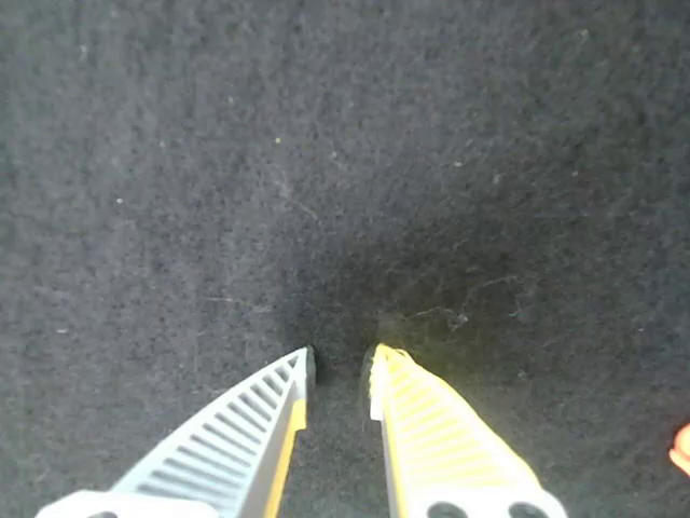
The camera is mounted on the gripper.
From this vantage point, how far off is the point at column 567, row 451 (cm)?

14.5cm

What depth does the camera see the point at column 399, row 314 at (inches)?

5.2in

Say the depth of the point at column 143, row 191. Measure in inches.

4.8in

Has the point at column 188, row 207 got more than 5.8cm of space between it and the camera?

yes

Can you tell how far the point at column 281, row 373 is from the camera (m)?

0.111m

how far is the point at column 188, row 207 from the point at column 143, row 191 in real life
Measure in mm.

11mm

